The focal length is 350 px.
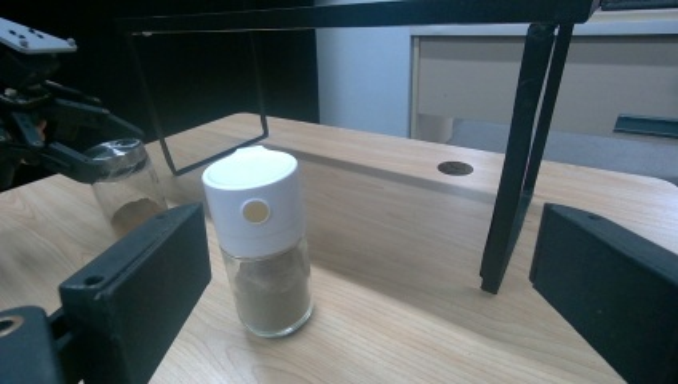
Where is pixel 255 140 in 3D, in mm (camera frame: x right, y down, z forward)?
(-203, -125, 843)

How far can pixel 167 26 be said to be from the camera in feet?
1.581

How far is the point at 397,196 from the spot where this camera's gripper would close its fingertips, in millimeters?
464

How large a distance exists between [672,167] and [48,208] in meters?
2.510

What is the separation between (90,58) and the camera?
101.0cm

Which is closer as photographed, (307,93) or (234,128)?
(234,128)

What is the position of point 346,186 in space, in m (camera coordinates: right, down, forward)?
(0.013, -0.009, 0.609)

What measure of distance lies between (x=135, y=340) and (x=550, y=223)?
0.102m

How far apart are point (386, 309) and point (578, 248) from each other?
0.293 meters

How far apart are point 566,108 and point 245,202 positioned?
170.2cm

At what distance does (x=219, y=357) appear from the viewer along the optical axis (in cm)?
31.2

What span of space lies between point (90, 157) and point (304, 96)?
1.651 metres

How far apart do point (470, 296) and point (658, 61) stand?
4.983ft

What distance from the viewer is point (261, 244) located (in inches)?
11.04

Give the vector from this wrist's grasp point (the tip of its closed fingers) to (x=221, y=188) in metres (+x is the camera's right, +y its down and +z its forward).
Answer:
(-0.097, -0.009, 0.149)

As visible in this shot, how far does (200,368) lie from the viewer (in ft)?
0.993

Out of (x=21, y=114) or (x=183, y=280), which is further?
(x=21, y=114)

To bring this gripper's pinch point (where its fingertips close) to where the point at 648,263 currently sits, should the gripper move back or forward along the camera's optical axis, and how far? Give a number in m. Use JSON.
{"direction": "back", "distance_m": 0.044}

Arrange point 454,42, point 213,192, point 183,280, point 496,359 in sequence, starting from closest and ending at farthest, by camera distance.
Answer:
point 183,280 → point 213,192 → point 496,359 → point 454,42

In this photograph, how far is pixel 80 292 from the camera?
0.200 feet

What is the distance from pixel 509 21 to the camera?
0.247m

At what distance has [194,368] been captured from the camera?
0.303 m

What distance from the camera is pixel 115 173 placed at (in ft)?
1.366

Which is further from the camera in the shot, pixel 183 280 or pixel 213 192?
pixel 213 192

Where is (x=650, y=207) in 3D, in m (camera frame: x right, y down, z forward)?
(0.446, 0.022, 0.495)

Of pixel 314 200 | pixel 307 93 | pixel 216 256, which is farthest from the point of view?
pixel 307 93

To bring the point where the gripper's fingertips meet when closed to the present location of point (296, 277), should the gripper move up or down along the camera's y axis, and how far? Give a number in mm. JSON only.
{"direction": "down", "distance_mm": 70}
